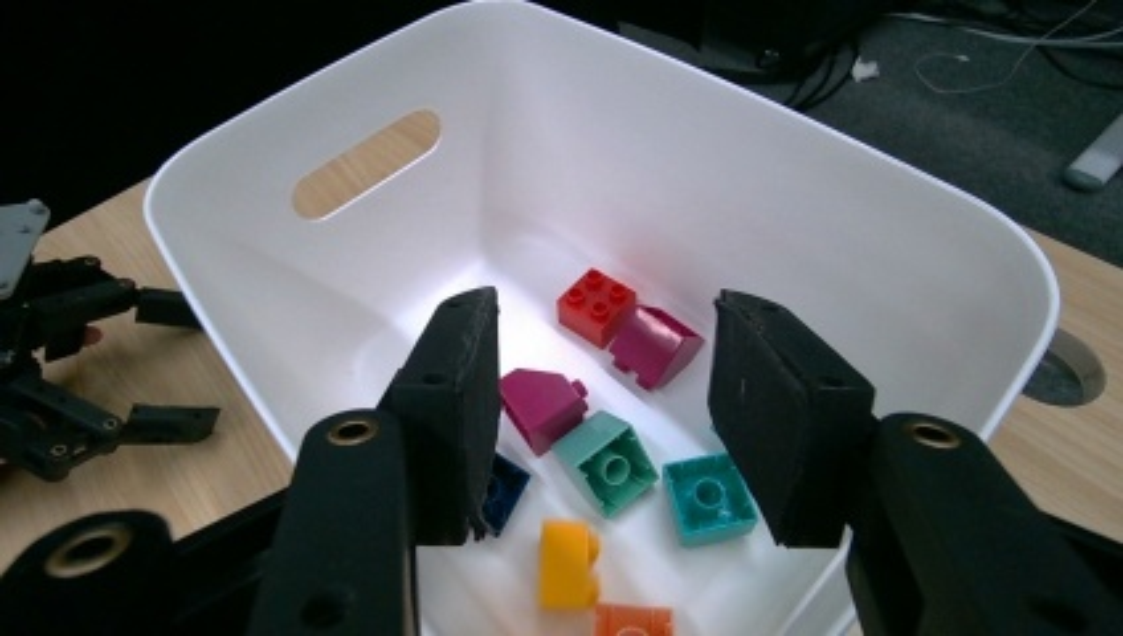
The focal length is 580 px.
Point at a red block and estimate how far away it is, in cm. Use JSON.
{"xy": [597, 300], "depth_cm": 30.7}
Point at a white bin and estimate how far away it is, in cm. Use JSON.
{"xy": [613, 165], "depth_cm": 28.2}
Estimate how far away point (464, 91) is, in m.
0.29
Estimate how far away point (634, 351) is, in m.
0.29
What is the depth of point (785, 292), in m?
0.24
